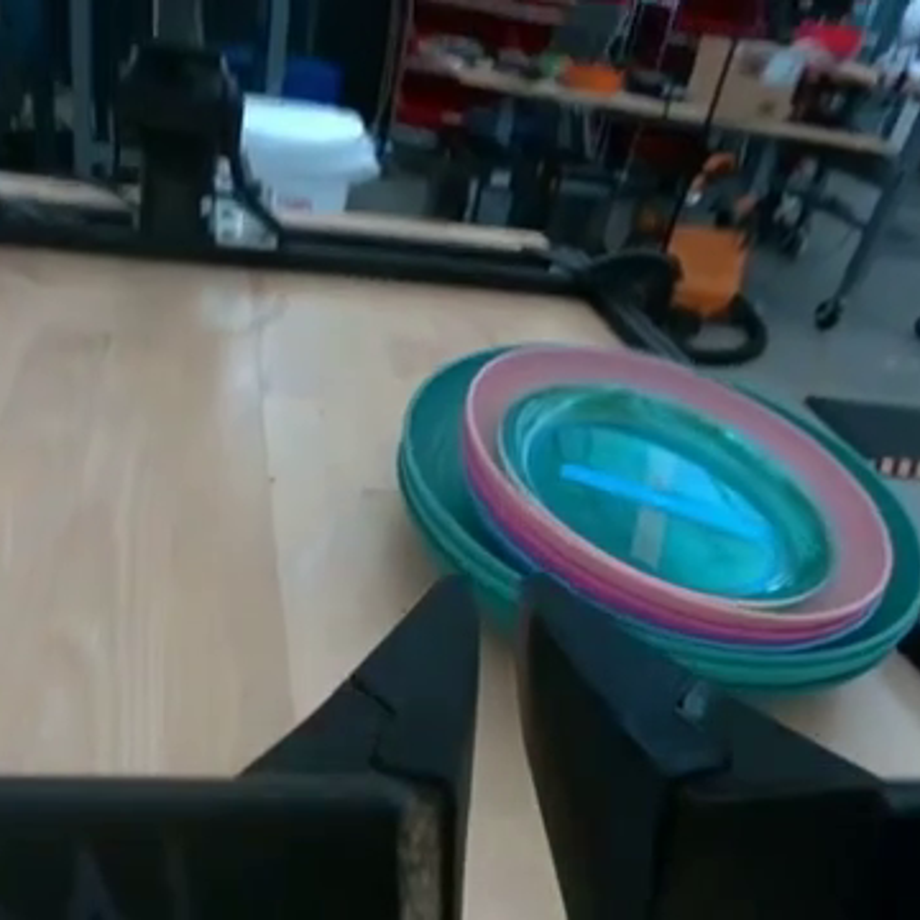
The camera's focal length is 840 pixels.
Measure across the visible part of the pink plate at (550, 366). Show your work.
Physical size ≈ 18.8 cm
Opposite edges: (466, 405), (880, 591)
Apparent size = √((880 - 466)² + (591 - 405)²) = 454 px
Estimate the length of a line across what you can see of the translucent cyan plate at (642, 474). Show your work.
Physical size ≈ 15.5 cm
Opposite edges: (504, 418), (830, 565)
Apparent size = √((830 - 504)² + (565 - 418)²) = 358 px
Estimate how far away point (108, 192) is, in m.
0.729
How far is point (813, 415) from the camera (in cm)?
279.2
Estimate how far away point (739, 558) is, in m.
0.362
